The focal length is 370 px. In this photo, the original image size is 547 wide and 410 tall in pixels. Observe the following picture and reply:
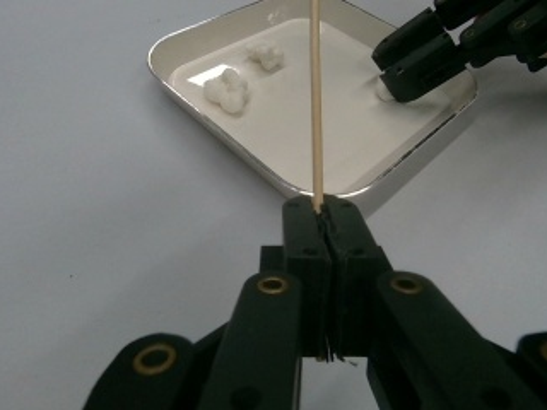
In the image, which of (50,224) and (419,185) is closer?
(50,224)

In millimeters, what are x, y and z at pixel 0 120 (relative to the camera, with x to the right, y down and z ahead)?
(-142, -44, 194)

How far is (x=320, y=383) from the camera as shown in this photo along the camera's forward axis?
129mm

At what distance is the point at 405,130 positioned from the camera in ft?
0.68

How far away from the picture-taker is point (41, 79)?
0.22 m

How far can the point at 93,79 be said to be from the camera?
0.22m

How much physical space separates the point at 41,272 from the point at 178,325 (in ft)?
0.20

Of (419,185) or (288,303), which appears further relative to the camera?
(419,185)

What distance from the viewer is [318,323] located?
0.253 feet

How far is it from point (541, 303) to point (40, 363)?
194 millimetres

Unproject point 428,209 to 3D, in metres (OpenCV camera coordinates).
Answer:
(0.075, 0.002, 0.178)

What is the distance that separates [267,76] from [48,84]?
127 millimetres

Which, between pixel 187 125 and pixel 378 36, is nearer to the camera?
pixel 187 125

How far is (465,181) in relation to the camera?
0.626 ft

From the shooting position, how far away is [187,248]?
157 millimetres

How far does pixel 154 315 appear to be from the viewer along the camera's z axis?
14.0cm

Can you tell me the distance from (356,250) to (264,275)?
2.0cm
